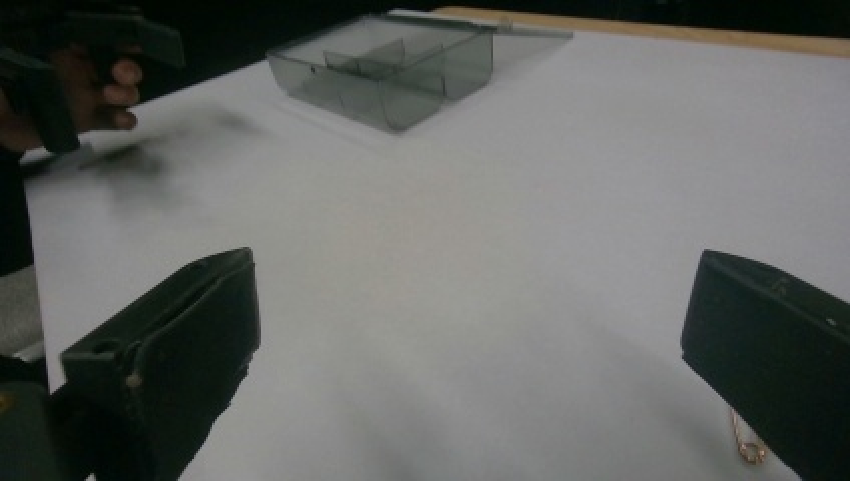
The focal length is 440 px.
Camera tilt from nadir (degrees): 50
